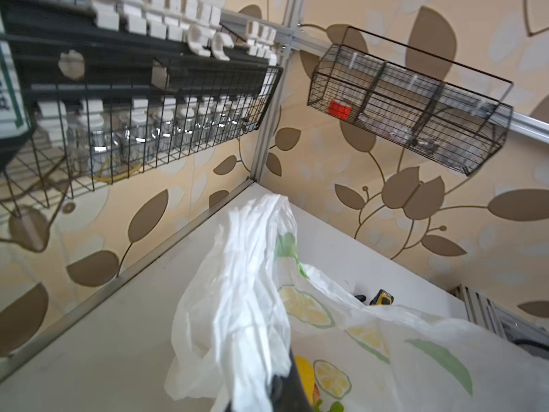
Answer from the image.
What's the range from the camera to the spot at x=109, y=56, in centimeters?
~13.9 centimeters

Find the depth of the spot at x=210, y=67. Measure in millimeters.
~196 millimeters

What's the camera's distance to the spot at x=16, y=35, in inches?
~4.1 inches

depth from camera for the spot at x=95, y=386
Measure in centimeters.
~32.0 centimeters

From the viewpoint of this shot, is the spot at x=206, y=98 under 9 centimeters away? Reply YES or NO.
NO

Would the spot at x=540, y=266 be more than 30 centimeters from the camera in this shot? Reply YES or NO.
YES

